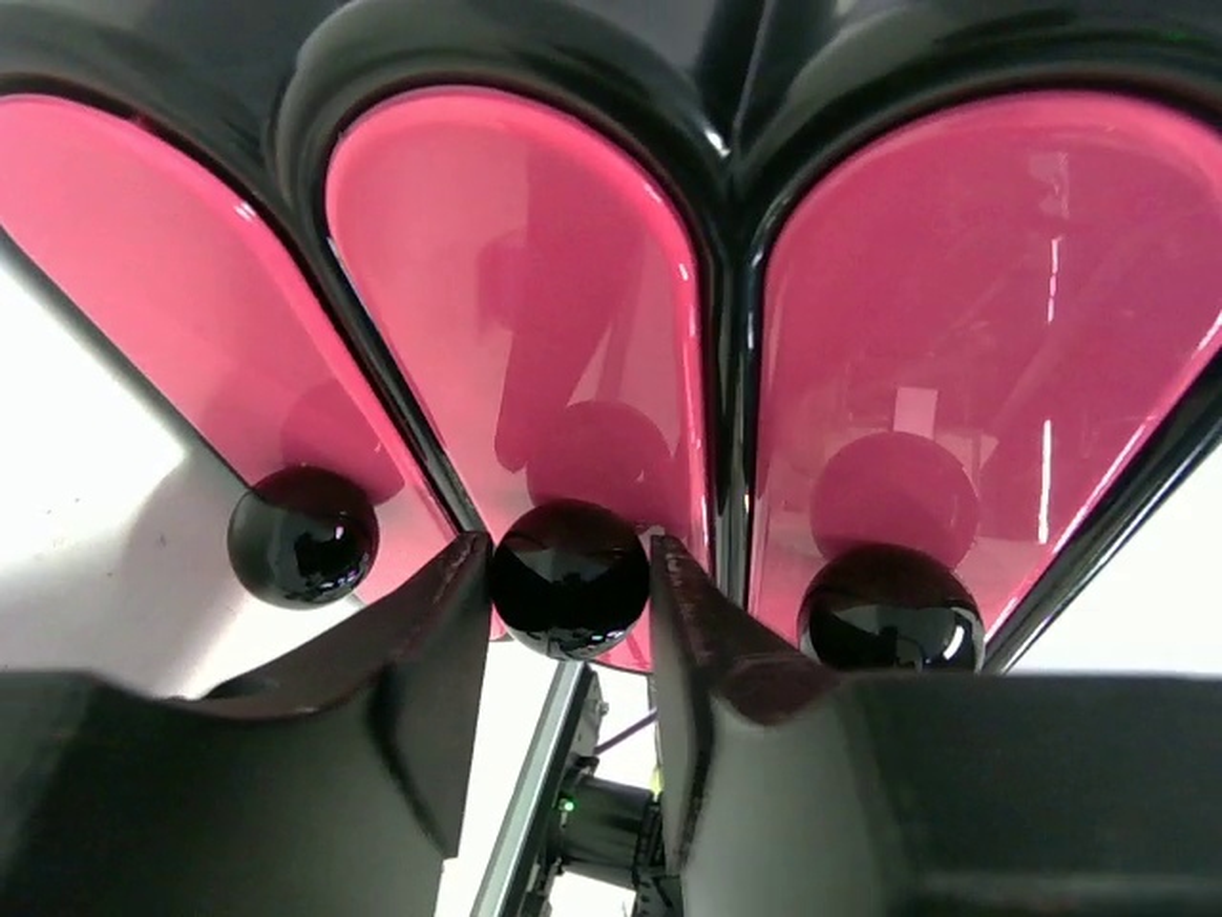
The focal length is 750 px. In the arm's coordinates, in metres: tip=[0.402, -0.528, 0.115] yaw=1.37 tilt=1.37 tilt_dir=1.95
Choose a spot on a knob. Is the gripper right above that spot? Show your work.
Knob: pixel (302, 526)
Spot straight below the gripper: (569, 550)
Gap right in the picture ~ -0.012 m
Gap up in the picture ~ 0.005 m
Picture right, in the arm's axes = (cos(yaw), sin(yaw)) = (cos(1.37), sin(1.37)) = (0.199, 0.980)
Picture up, in the arm's axes = (-sin(yaw), cos(yaw)) = (-0.980, 0.199)
Move = gap right * picture right + gap up * picture up = -0.012 * (0.199, 0.980) + 0.005 * (-0.980, 0.199) = (-0.007, -0.011) m
Target = tip + move = (0.402, -0.528) + (-0.007, -0.011) = (0.395, -0.539) m
Length of the move = sqrt((-0.007)**2 + (-0.011)**2) = 0.013 m
Lined up (within 0.02 m)? 0.013 < 0.02, so yes
